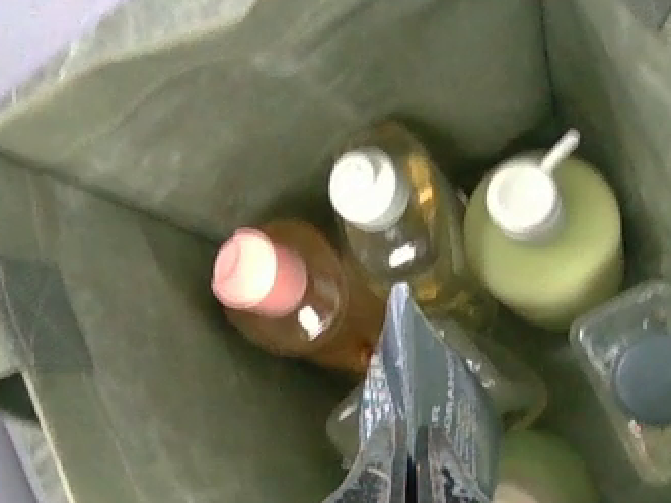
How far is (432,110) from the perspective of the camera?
1.281ft

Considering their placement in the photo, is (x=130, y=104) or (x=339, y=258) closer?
(x=130, y=104)

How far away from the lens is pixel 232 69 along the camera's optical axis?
28.1 centimetres

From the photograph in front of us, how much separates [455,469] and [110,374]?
0.184 meters

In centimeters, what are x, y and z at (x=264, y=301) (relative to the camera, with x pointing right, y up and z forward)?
(-2.9, -2.1, 33.5)

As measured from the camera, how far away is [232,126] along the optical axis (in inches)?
12.76

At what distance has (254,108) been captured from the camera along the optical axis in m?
0.321

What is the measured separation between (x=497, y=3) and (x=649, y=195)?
0.109m

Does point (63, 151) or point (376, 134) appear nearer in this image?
point (63, 151)

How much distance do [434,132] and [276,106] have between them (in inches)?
4.24

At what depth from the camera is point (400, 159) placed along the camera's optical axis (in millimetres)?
374

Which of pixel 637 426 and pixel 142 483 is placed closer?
pixel 142 483

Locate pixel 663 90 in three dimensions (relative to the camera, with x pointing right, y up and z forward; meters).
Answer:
(0.100, 0.049, 0.239)

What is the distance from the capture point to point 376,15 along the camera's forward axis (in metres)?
0.290

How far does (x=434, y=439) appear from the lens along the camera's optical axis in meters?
0.126

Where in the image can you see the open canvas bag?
[163,433]

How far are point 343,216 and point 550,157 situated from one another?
3.58 inches

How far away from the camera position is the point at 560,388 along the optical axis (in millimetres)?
463
